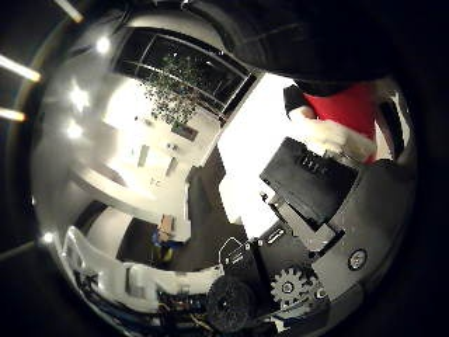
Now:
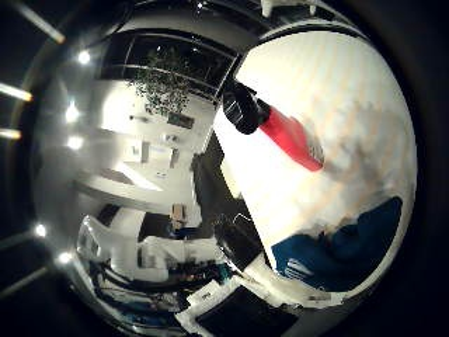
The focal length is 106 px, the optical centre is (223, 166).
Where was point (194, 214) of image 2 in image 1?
[183, 228]
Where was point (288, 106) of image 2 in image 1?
[310, 142]
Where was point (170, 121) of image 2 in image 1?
[174, 129]
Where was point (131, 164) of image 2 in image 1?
[127, 165]
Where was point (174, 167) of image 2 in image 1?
[170, 177]
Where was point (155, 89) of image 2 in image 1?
[164, 94]
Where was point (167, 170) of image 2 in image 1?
[162, 178]
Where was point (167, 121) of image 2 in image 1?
[171, 129]
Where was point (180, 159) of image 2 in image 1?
[177, 169]
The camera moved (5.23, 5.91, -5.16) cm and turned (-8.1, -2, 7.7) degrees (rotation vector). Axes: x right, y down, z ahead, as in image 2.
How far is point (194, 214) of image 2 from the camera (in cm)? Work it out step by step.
In image 1: (183, 228)
Lens distortion: too large to triangulate
Depth by eye ~ 271.5 cm
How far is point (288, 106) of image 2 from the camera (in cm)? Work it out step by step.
In image 1: (310, 142)
Lens distortion: too large to triangulate
Depth by eye ~ 31.8 cm
